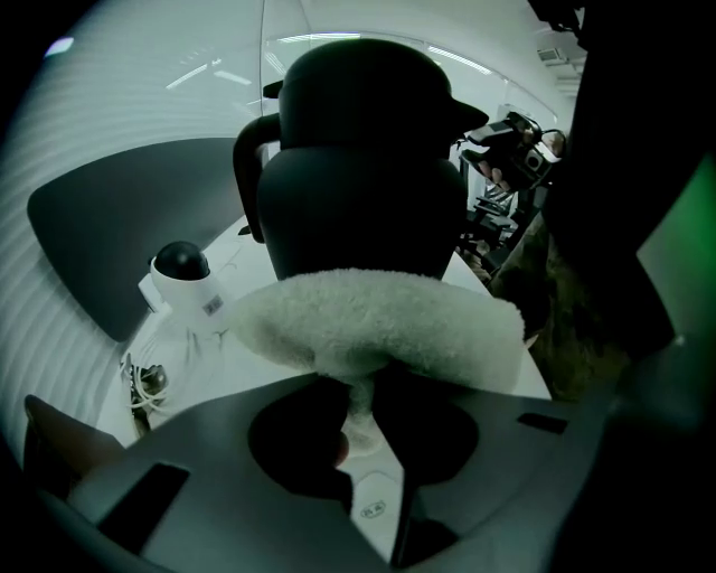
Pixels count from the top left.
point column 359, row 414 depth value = 0.095 m
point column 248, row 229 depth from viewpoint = 0.383 m
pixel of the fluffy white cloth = column 380, row 319
